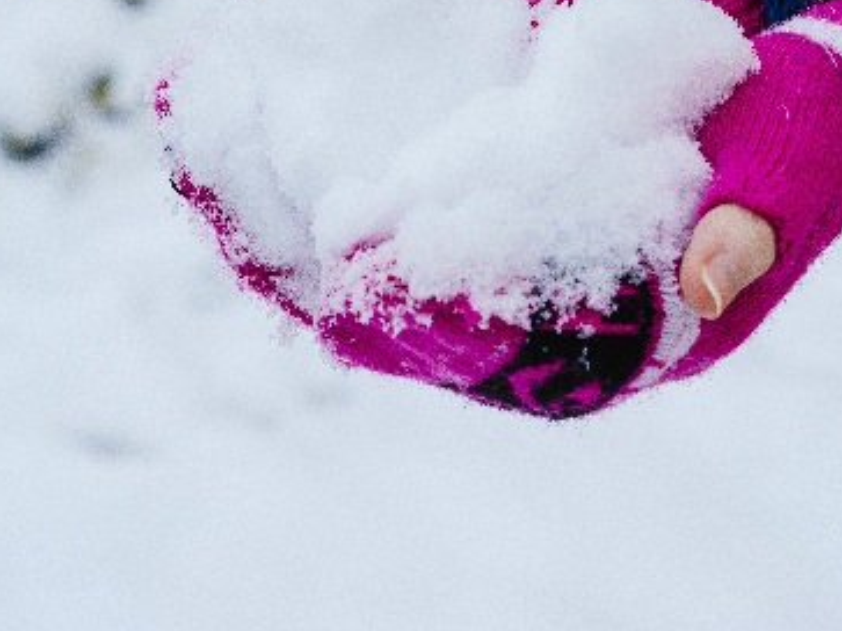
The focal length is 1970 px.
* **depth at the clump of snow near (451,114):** 20.6 inches
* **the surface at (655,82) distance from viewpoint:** 20.6 inches
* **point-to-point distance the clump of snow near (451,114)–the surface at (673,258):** 2.9 inches
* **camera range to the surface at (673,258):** 19.5 inches
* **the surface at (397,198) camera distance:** 19.7 inches
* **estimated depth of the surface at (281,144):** 20.5 inches
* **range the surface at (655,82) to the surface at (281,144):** 3.9 inches
